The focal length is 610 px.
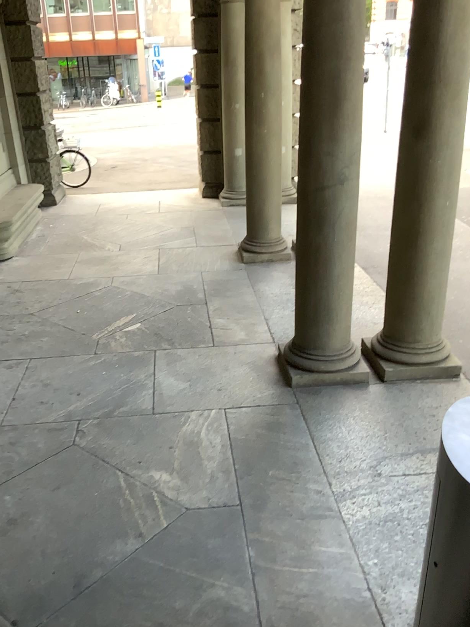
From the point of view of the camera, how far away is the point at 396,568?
2.83 meters

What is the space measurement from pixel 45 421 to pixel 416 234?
9.20 ft

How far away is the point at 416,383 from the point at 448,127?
1.78 m

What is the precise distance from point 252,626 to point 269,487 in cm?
92

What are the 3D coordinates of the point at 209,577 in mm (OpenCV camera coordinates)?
(-118, 1215, 2807)

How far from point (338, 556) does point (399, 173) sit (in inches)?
96.9

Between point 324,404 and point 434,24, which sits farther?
point 324,404

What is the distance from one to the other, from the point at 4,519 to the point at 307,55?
10.5 ft

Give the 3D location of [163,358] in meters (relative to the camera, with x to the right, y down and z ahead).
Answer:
(-0.57, 0.36, 4.90)

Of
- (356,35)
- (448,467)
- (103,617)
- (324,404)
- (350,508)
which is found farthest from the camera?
(324,404)

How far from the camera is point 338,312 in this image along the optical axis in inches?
172

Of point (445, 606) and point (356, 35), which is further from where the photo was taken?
point (356, 35)

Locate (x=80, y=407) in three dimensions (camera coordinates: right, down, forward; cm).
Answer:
(-108, 65, 424)

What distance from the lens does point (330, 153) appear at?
3882 millimetres

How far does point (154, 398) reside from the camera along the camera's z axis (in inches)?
171

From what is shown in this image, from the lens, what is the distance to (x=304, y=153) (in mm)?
3966

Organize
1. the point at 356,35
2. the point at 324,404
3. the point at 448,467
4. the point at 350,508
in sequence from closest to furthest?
the point at 448,467 < the point at 350,508 < the point at 356,35 < the point at 324,404

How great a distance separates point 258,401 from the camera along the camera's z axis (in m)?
4.27

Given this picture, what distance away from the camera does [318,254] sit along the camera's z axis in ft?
13.6

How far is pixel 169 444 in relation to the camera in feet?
12.5

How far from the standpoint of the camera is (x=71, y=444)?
381cm

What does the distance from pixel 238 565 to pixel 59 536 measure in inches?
36.1

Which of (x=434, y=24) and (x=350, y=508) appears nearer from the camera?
(x=350, y=508)
